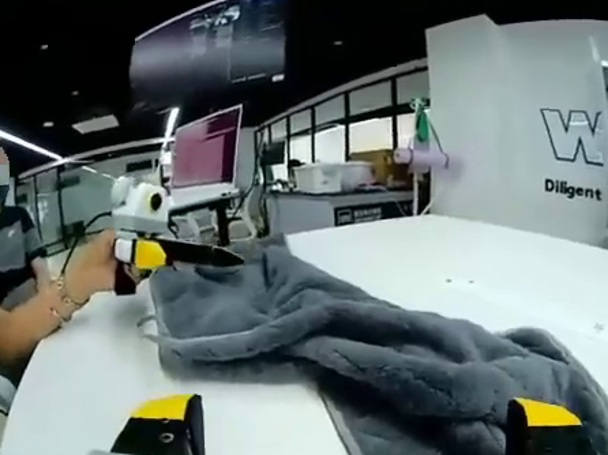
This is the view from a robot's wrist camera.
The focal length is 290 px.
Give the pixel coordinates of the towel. 381,352
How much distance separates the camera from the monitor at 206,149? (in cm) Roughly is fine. Approximately 84 cm.
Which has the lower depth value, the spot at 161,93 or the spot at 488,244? The spot at 488,244.
